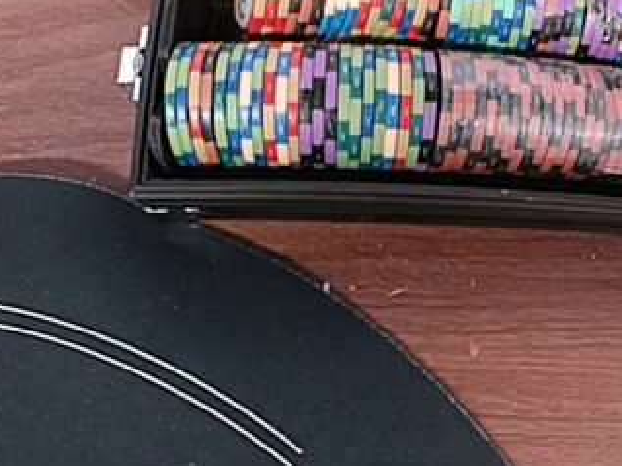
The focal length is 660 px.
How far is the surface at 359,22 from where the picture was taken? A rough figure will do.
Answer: Maybe 203 mm.
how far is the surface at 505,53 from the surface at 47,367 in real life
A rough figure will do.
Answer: Roughly 186 mm.
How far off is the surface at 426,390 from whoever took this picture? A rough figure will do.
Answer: It's about 208 mm away.
